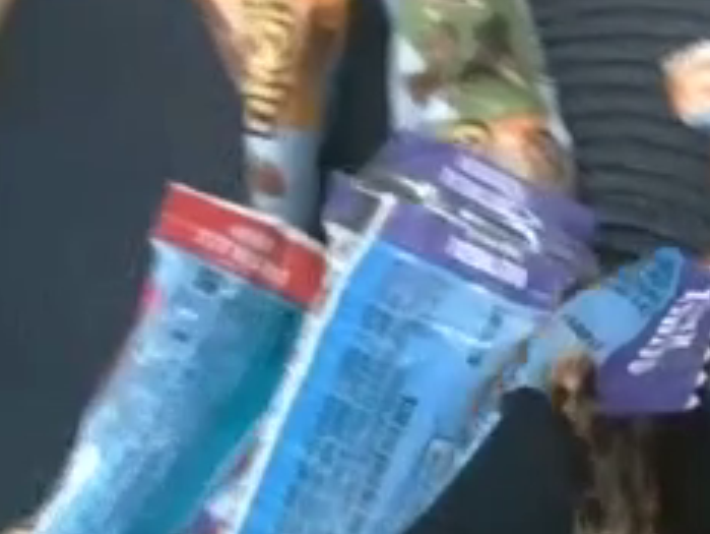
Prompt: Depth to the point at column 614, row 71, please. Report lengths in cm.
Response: Around 18.9 centimeters.

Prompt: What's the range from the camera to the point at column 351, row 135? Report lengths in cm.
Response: Roughly 21.2 centimeters from the viewpoint.

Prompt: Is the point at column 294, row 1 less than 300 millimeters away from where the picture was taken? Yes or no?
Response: Yes.

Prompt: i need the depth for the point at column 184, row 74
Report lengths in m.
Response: Approximately 0.245 meters.

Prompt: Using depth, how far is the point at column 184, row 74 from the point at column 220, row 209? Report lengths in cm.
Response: About 6.8 centimeters, straight-line.

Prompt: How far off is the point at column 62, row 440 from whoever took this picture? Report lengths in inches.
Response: About 10.2 inches.

